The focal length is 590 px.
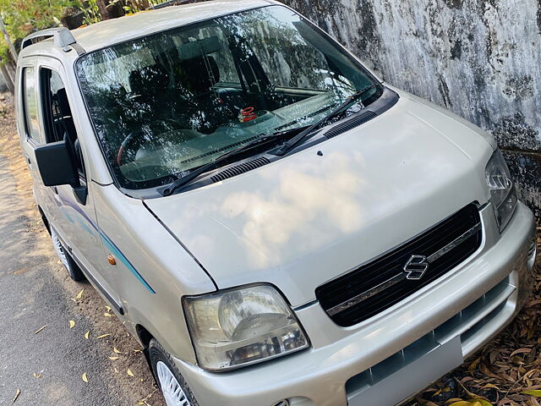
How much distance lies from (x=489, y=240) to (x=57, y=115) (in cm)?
258

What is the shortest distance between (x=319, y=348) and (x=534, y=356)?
1356mm

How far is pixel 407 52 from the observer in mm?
4371

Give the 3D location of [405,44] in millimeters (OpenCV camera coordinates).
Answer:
(999, -1174, 4348)

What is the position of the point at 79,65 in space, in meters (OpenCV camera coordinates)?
(-1.06, -0.76, 3.25)

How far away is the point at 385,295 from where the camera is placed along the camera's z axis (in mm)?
2350

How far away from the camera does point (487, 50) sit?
3.71 metres

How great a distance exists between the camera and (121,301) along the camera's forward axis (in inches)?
121

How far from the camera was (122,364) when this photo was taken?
12.8 ft

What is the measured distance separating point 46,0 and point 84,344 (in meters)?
10.9

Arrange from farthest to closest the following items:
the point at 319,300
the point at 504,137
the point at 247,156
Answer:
the point at 504,137 > the point at 247,156 > the point at 319,300

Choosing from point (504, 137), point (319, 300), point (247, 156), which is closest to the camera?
point (319, 300)

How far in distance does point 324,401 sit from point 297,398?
4.0 inches

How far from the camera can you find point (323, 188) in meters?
2.54

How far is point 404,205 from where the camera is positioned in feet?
7.92

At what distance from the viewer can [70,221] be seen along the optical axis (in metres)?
3.77

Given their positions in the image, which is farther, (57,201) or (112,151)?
(57,201)

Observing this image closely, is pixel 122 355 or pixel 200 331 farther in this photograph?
pixel 122 355

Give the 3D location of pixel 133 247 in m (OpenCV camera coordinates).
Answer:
(-0.60, 0.20, 2.60)

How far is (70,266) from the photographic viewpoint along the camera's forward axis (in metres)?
5.07

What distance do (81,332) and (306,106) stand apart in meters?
2.50

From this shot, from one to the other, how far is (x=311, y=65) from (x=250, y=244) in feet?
5.27
